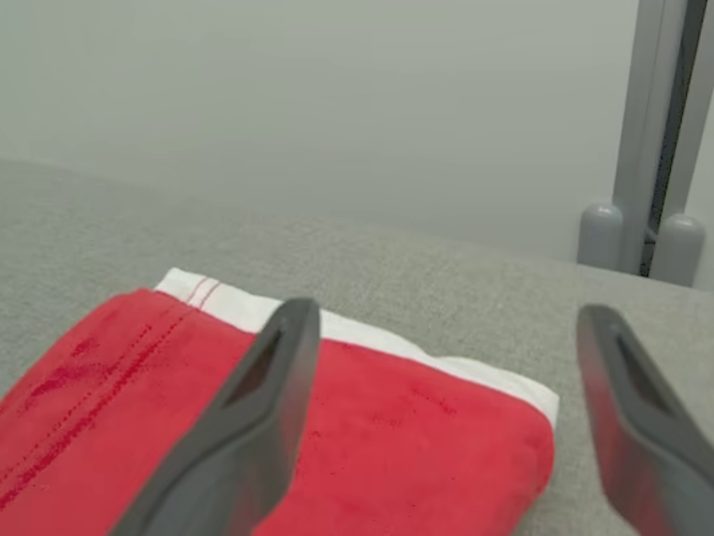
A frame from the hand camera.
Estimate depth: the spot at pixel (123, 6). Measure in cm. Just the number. 73.8
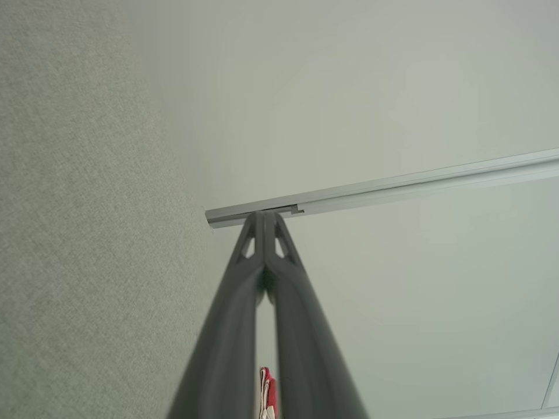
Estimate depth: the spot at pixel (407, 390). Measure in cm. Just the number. 107.7
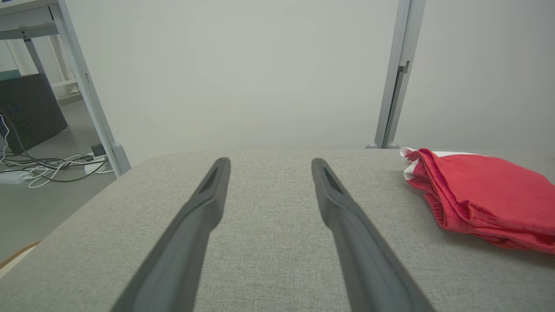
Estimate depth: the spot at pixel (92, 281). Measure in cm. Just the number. 20.6
